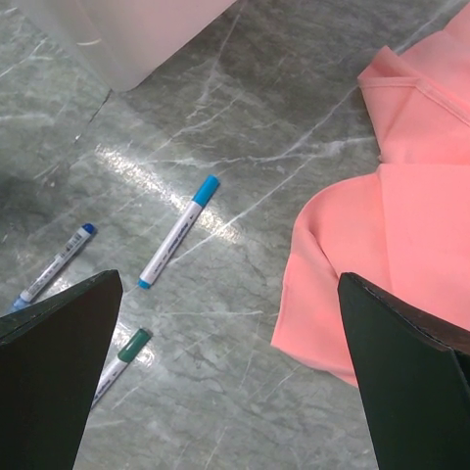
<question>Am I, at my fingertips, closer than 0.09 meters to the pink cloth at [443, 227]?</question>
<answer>No.</answer>
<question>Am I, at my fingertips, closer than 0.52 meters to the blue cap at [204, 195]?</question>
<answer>Yes.</answer>
